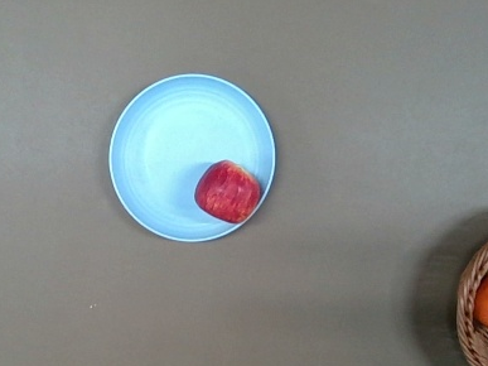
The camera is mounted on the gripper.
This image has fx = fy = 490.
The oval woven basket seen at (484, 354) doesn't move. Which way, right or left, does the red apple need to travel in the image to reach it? right
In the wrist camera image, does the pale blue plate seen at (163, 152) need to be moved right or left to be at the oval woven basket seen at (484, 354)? right
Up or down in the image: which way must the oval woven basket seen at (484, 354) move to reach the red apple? up
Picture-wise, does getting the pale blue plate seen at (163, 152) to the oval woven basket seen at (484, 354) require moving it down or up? down
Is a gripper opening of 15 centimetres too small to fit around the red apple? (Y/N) N
